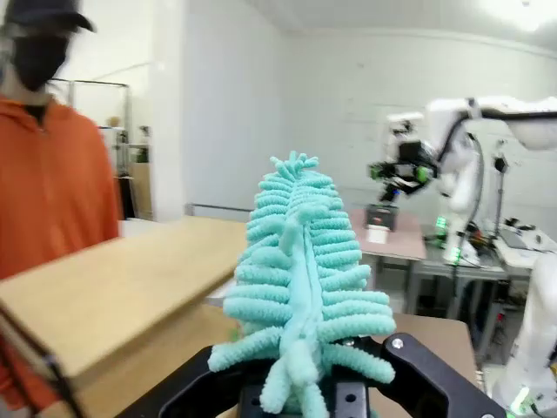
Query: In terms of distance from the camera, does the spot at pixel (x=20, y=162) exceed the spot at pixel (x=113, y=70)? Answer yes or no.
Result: No
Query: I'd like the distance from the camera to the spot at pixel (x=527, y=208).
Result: Approx. 2.62 m
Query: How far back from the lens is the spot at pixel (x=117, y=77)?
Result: Approx. 3.52 m
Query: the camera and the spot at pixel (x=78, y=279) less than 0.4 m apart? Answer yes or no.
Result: Yes
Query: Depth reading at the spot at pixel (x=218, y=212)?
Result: Approx. 2.28 m
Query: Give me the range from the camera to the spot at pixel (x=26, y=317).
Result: Approx. 0.19 m
